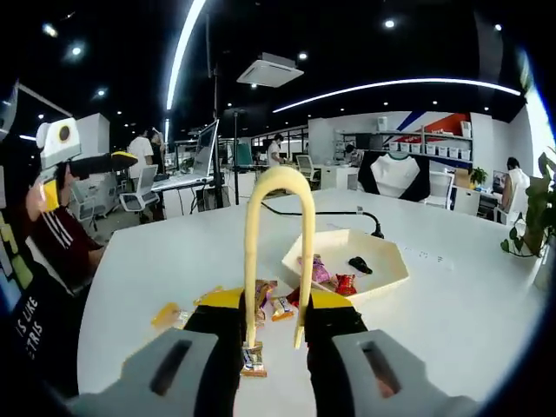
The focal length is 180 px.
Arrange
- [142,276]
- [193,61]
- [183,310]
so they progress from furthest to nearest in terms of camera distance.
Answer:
[193,61] → [142,276] → [183,310]

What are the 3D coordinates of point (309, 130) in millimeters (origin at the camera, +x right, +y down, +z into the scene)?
(1200, -2676, 5943)

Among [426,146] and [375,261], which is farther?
[426,146]

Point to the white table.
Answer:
(452, 304)

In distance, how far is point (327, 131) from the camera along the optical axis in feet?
17.871

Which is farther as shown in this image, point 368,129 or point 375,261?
point 368,129

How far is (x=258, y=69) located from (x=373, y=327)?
130.84 inches

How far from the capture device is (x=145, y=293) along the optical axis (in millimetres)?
210

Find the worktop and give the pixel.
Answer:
[470,304]

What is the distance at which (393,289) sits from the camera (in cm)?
21.2

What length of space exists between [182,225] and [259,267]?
1.086 ft

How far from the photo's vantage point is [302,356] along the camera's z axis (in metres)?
0.136

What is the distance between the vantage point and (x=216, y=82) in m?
0.742

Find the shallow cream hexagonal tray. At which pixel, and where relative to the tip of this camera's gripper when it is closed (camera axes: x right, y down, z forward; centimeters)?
(347, 261), offset (12.0, 4.3, 17.5)

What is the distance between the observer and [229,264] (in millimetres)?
315

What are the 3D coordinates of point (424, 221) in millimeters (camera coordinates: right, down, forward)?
(507, 48, 468)

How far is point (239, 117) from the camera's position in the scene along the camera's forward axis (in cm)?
180.4

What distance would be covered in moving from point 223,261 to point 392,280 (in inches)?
11.50

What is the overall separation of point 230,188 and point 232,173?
0.195 metres

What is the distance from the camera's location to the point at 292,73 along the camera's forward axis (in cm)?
252.4
